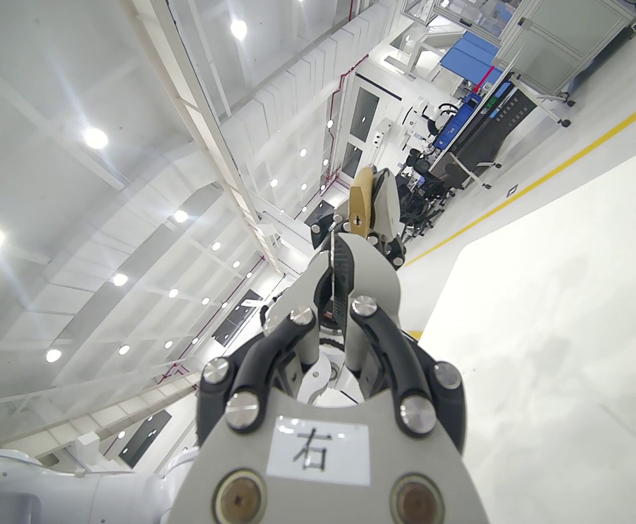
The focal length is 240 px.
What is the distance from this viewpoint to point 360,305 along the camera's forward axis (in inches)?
4.01

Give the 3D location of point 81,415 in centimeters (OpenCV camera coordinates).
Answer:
(-480.8, 345.7, 431.0)

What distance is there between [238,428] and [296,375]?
4.0cm

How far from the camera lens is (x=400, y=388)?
0.235 ft

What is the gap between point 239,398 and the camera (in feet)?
0.234

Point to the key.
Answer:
(332, 250)

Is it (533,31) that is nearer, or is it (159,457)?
(533,31)

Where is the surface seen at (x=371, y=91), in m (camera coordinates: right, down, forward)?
(1.501, -4.172, 6.134)

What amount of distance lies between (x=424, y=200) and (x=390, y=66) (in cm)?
384.4

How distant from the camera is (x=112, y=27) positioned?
212.7 centimetres

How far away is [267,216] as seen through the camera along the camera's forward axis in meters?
5.157

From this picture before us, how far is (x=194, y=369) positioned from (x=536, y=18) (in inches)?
368.65

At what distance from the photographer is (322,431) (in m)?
0.063

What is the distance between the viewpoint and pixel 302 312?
102mm

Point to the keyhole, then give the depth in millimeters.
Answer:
(357, 218), 209 millimeters

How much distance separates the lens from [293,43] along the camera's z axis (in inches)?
161.45

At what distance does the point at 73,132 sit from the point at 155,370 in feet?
19.534

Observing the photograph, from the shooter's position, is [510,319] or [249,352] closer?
[249,352]

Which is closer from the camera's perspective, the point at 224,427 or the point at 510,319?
the point at 224,427
